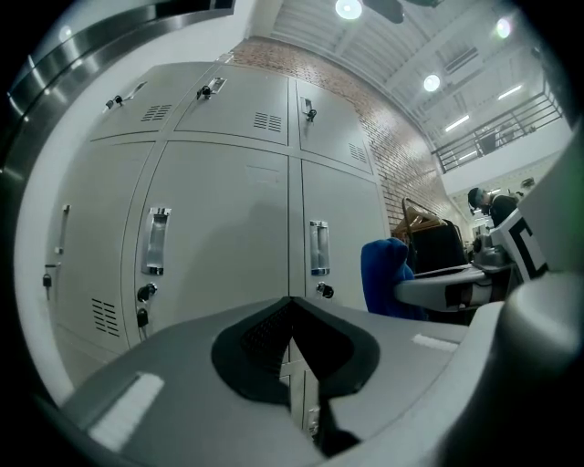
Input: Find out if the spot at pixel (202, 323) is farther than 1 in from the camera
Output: yes
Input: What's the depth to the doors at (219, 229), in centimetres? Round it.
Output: 21 cm
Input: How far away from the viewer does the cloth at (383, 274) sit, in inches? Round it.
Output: 5 in
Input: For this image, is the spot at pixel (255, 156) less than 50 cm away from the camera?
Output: yes
